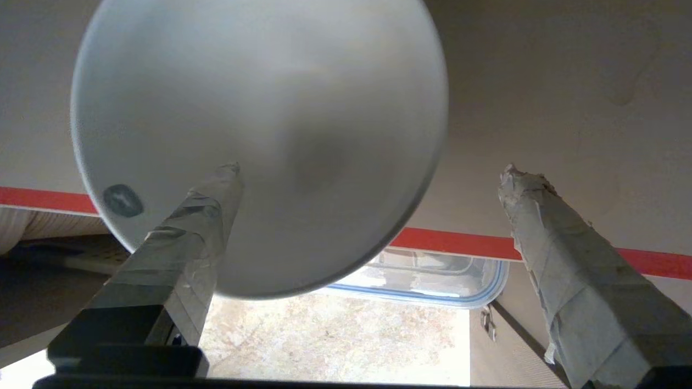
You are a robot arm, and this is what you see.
Can you tell how far the spot at (639, 214) is from the camera? 0.152 m.
Not the pixel distance, the real one: how far is the spot at (422, 294) from the spot at (639, 214)? ~0.225 m
Depth reading at the spot at (422, 294)? That's 0.350 m.
I'd like the distance from the camera to the spot at (592, 122). Somewhere near 0.155 m.
Say how far the spot at (18, 326) is from the spot at (199, 96). Close to 0.264 m.
Of the spot at (571, 186) and the spot at (18, 326), which is a longer way from the camera? The spot at (18, 326) is further.
